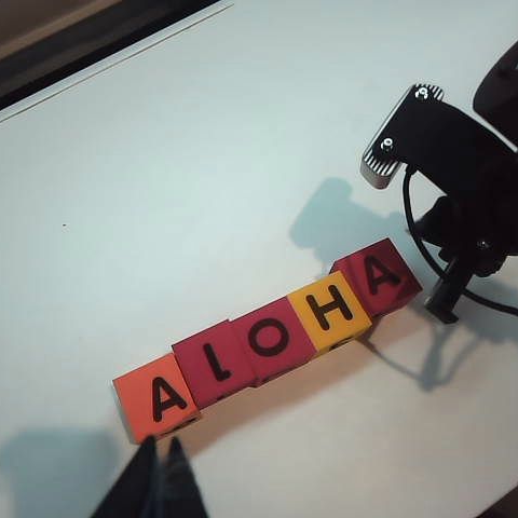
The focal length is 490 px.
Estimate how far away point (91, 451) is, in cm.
40.5
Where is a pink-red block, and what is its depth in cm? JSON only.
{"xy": [213, 362], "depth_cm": 37.6}
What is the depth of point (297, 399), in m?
0.41
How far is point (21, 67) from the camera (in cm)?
56.4
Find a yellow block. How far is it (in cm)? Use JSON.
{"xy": [330, 312], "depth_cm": 38.5}
